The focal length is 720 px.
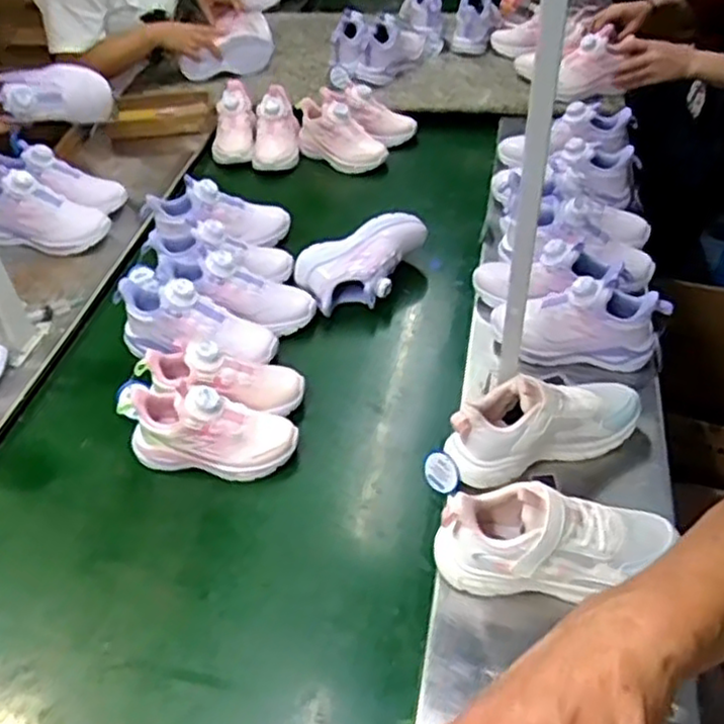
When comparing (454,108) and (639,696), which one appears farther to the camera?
(454,108)

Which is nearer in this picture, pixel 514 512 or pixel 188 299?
pixel 514 512

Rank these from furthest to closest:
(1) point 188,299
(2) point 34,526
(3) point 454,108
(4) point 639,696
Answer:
(3) point 454,108 > (1) point 188,299 > (2) point 34,526 > (4) point 639,696

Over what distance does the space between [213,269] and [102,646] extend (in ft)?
1.647

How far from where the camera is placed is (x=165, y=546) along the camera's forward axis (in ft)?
2.681

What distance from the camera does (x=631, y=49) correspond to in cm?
128.8

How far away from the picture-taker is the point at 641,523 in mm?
692

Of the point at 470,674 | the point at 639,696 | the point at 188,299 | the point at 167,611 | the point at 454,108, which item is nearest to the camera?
the point at 639,696

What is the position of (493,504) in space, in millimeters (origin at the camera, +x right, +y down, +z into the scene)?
(131, 141, 717)

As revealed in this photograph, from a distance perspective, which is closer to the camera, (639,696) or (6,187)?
(639,696)

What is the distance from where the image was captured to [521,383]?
74.5cm

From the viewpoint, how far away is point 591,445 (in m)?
0.812

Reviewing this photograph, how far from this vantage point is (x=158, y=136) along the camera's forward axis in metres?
1.523

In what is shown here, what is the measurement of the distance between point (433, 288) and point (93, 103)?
692 millimetres

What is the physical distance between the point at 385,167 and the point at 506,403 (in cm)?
78.1

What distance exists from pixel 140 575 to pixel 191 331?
32.8 centimetres

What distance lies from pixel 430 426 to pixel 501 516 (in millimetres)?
235

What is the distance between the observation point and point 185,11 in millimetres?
1774

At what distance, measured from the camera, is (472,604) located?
0.718 meters

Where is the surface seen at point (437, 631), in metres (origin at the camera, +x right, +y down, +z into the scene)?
(0.072, 0.257, 0.692)

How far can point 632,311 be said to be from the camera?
900 mm

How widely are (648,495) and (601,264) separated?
0.339m

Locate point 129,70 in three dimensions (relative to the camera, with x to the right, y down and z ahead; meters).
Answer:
(-0.551, -0.692, 1.720)
